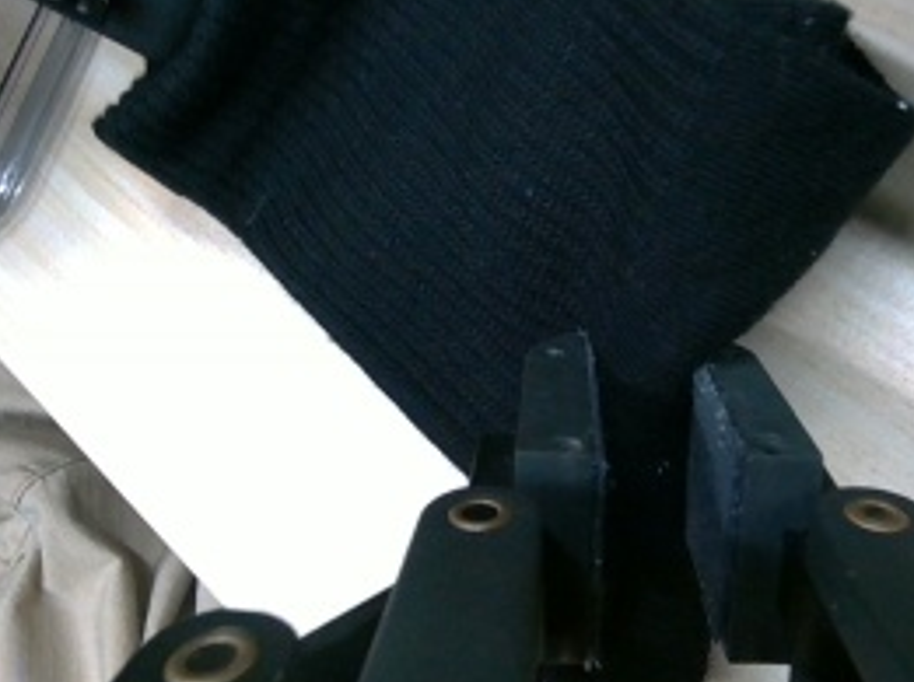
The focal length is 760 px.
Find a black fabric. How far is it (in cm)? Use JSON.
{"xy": [530, 134], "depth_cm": 9.4}
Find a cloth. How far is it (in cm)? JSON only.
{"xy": [12, 578], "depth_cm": 20.5}
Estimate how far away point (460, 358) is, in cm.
10.0
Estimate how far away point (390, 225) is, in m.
0.10
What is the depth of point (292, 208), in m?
0.11
